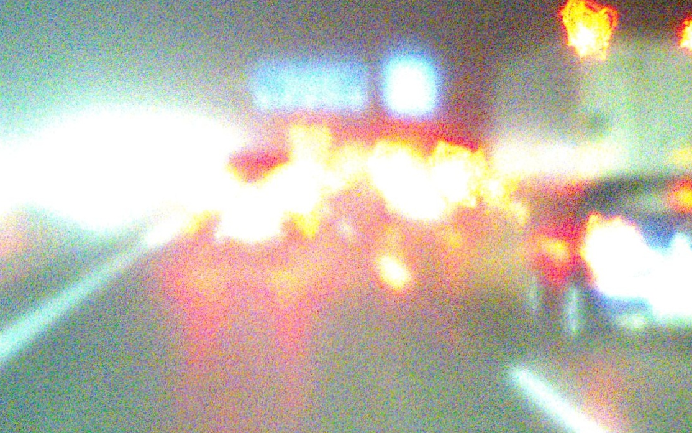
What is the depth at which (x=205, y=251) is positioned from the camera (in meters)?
29.5

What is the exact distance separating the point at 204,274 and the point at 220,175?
1.39 meters

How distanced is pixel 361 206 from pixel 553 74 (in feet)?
40.8

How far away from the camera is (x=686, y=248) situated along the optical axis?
15858mm

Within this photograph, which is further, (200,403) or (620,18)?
(620,18)

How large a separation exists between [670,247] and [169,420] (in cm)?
493

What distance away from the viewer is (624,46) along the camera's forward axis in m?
41.0

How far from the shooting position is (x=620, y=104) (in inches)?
1614

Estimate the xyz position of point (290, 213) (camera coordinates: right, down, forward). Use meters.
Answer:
(-0.77, -0.04, 29.48)

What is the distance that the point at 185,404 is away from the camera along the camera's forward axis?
44.2ft

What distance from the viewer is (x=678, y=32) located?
1615 inches

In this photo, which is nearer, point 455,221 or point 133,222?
point 133,222

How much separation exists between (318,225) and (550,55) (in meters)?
12.7

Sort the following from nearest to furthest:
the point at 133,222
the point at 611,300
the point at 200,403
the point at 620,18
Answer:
the point at 200,403 < the point at 611,300 < the point at 133,222 < the point at 620,18

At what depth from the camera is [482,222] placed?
161 feet

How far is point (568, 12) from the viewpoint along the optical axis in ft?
135

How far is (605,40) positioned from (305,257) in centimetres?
1340

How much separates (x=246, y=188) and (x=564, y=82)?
42.5 feet

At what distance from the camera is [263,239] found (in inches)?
1154

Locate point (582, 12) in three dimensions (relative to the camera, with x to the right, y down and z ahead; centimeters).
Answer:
(457, -393, 4127)

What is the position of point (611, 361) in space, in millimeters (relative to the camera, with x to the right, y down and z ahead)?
(1981, 1076, 15968)

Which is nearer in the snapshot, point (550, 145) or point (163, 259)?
point (163, 259)

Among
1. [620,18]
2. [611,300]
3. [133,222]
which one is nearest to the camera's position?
[611,300]
